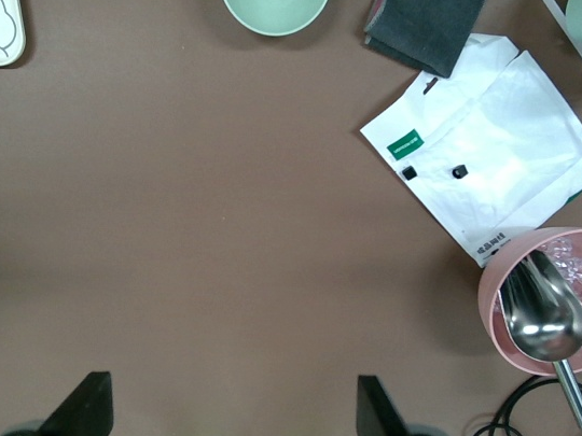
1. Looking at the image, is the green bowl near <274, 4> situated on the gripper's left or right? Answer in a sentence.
Measured against the claw, the green bowl near <274, 4> lies right.
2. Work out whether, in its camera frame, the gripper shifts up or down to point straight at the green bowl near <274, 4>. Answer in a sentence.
Going by the hand-eye camera, the hand must shift toward the green bowl near <274, 4> up.
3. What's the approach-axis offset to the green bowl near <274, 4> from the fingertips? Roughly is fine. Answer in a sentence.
Along where the gripper points, the separation between its tips and the green bowl near <274, 4> is 0.34 m.
